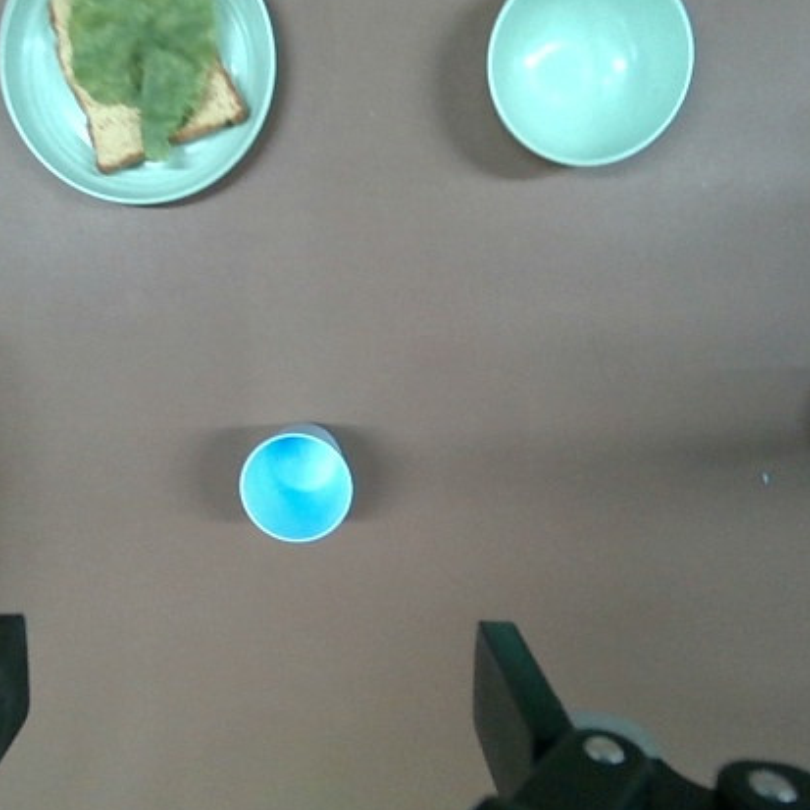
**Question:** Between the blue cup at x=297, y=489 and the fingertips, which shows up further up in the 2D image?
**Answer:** the blue cup at x=297, y=489

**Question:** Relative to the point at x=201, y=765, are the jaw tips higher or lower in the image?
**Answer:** higher

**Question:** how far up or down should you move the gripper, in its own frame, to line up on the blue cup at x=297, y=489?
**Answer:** down: 6.3 cm

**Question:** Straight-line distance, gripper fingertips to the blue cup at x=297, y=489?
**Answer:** 42.7 cm

